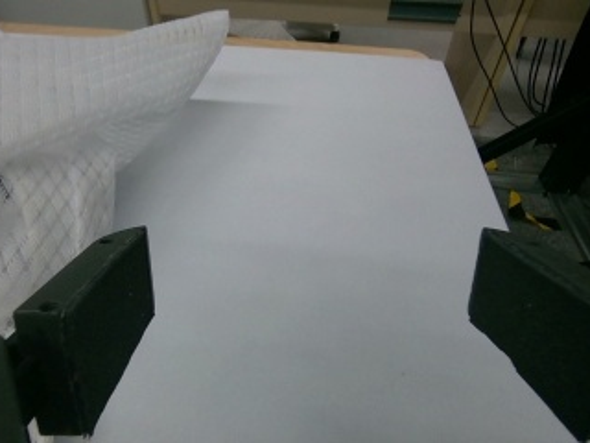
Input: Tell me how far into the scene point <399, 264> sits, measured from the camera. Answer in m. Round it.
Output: roughly 0.18 m
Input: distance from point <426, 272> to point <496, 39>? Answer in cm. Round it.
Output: roughly 132 cm
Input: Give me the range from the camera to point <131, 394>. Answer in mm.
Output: roughly 137 mm
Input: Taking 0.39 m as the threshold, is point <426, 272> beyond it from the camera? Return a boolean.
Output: false
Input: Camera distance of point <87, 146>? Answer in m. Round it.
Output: roughly 0.17 m
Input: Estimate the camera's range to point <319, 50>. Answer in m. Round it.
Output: roughly 0.41 m
